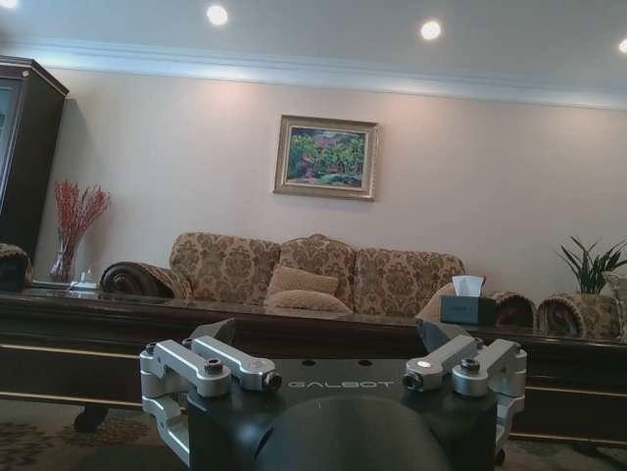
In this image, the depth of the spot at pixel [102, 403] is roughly 2.4 ft.
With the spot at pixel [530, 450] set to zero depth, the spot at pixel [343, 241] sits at 4.5 ft.
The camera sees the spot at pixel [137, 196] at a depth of 9.8 ft.
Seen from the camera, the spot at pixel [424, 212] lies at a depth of 9.8 ft.
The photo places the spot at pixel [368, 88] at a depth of 10.4 ft.
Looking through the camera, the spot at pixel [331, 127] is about 10.1 ft away.
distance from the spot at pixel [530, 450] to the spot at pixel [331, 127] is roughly 8.0 ft
